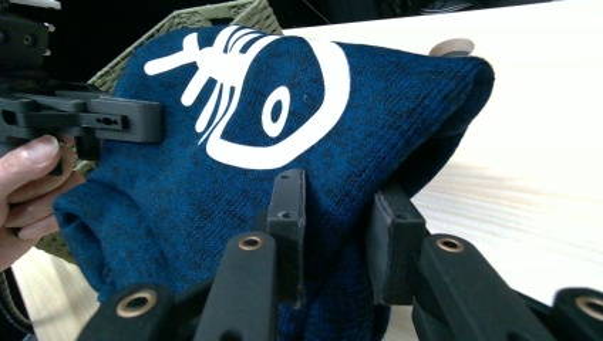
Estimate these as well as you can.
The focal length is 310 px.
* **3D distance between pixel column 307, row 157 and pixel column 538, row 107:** 27.6cm
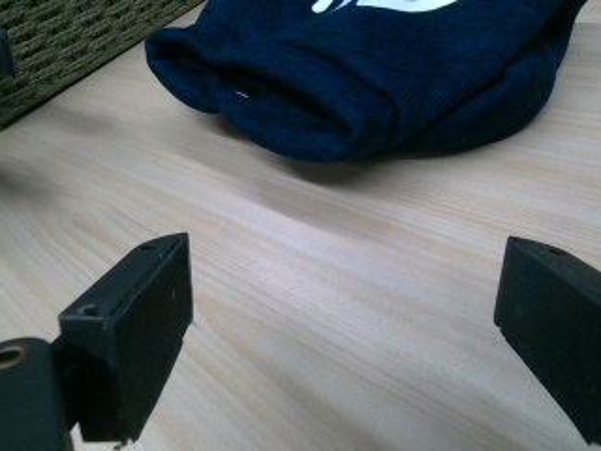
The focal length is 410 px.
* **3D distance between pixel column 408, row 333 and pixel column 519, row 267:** 5.5cm
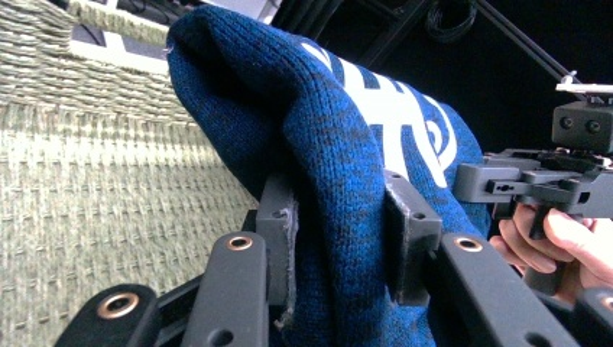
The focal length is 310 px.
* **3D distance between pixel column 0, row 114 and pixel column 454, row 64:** 160.3cm
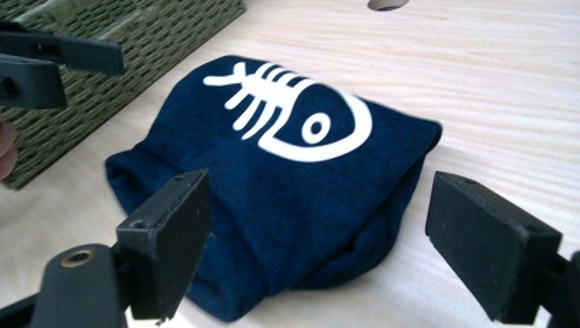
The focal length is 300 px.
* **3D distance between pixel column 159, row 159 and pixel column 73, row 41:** 10.2cm
